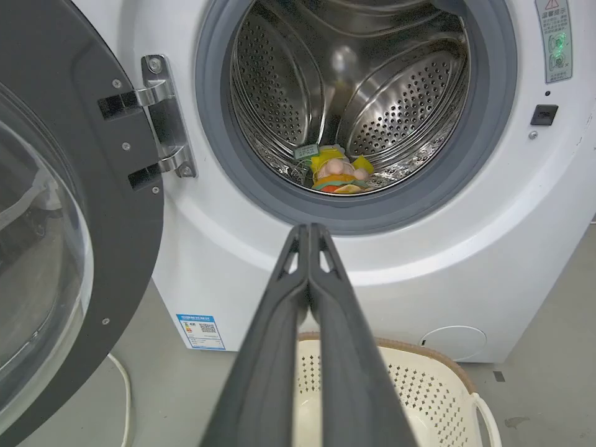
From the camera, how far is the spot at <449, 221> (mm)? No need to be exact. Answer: Relative to the camera, the spot at <449, 221> sits at a depth of 389 mm.
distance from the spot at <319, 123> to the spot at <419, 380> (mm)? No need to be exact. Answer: As the crow flies, the spot at <319, 123> to the spot at <419, 380> is 495 mm.
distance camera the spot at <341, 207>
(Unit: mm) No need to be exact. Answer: Seen from the camera, the spot at <341, 207> lies at a depth of 456 mm.
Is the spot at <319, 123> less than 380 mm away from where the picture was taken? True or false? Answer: False.
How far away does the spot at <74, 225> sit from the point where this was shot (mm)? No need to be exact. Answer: From where the picture was taken, the spot at <74, 225> is about 284 mm away.
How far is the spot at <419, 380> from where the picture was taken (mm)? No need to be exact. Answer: The camera depth at the spot at <419, 380> is 468 mm.
